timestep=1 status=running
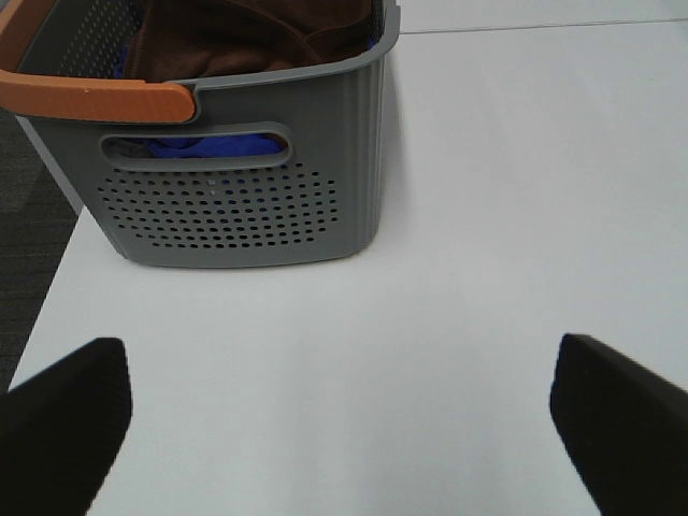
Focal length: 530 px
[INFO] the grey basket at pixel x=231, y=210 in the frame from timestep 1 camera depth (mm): 382
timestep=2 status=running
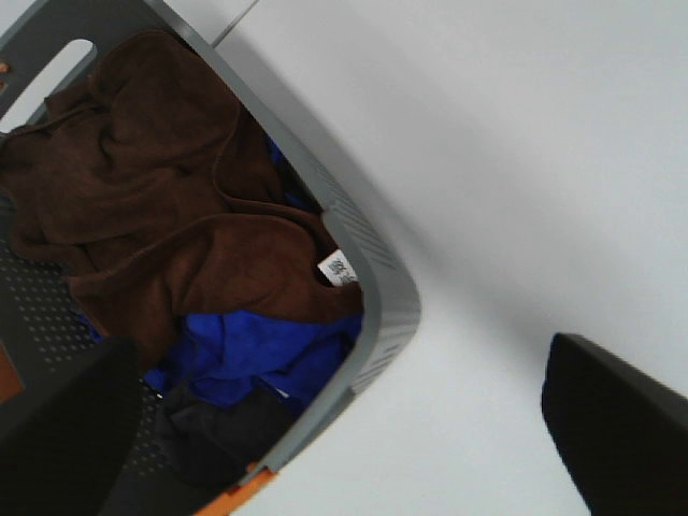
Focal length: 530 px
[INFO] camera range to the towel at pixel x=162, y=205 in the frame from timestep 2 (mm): 446
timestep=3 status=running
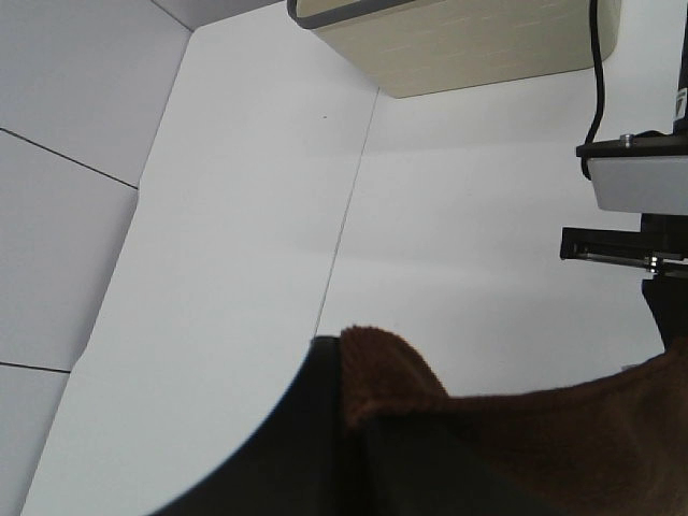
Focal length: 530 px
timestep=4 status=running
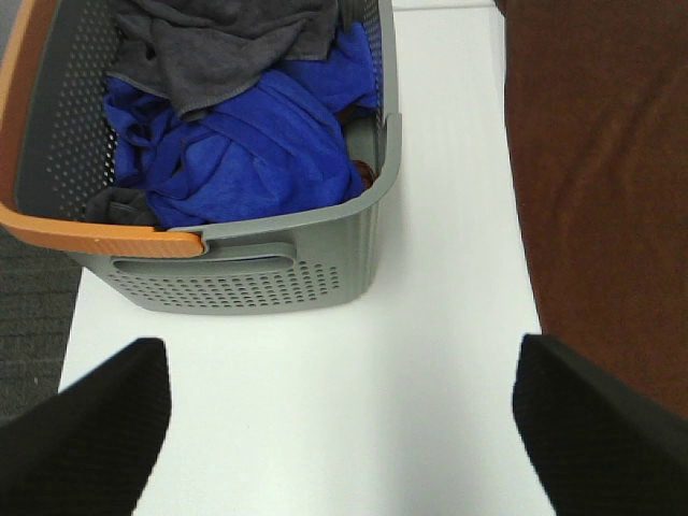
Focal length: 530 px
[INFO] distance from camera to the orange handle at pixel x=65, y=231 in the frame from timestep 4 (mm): 304
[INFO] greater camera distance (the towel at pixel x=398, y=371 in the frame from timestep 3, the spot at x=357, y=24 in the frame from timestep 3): spot at x=357, y=24 in the frame from timestep 3
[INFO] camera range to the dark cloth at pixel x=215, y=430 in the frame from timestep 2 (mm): 426
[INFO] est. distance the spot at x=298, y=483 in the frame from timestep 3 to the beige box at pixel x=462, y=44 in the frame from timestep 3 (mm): 622
